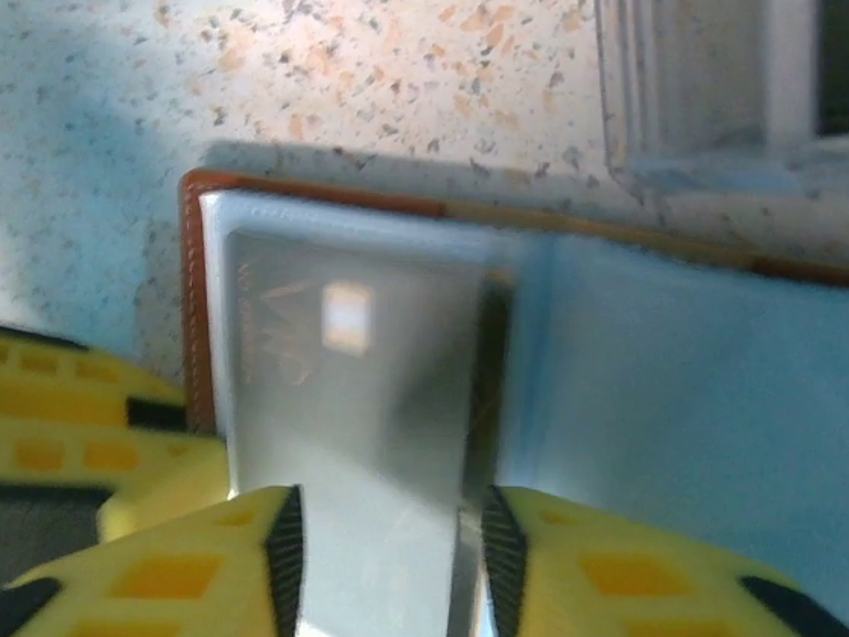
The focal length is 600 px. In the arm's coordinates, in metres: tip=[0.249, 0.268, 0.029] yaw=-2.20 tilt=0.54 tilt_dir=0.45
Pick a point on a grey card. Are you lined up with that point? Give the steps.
Grey card: pixel (352, 382)
Going straight down, the gripper lands at: (428, 478)
Gap right in the image ≈ -0.016 m
Gap up in the image ≈ 0.015 m
Image right, in the arm's axes = (cos(yaw), sin(yaw)) = (cos(-2.20), sin(-2.20)) = (-0.589, -0.808)
Image up, in the arm's axes = (-sin(yaw), cos(yaw)) = (0.808, -0.589)
Move = gap right × image right + gap up × image up = -0.016 × (-0.589, -0.808) + 0.015 × (0.808, -0.589) = (0.022, 0.004) m
Target = tip + move = (0.249, 0.268) + (0.022, 0.004) = (0.271, 0.272) m
Distance to move = √(0.022² + 0.004²) = 0.022 m
Lined up (within 0.02 m)? 0.022 ≥ 0.02, so no
